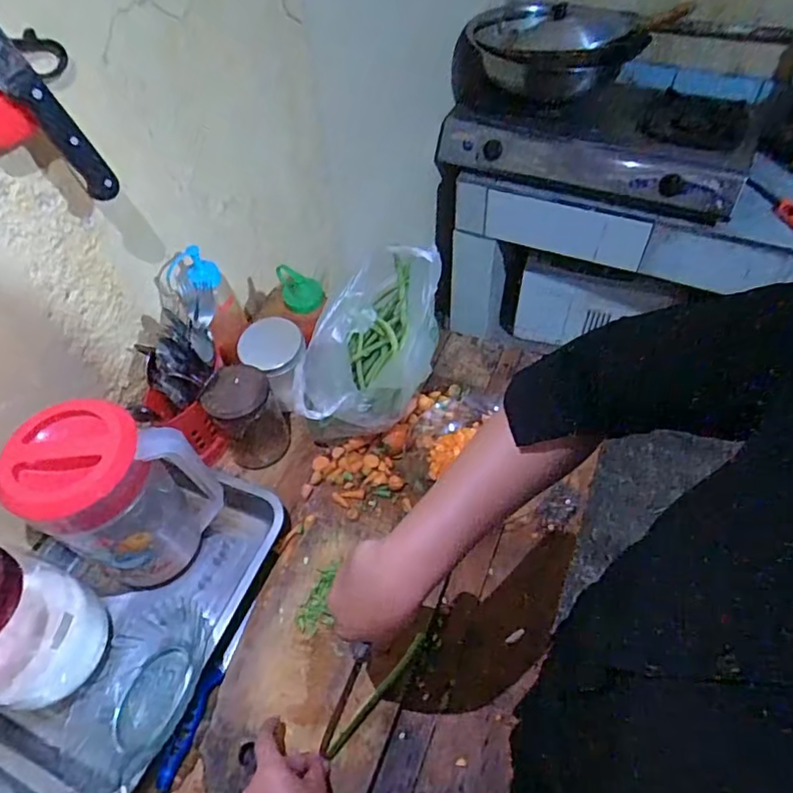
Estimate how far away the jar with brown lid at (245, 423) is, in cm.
74.2
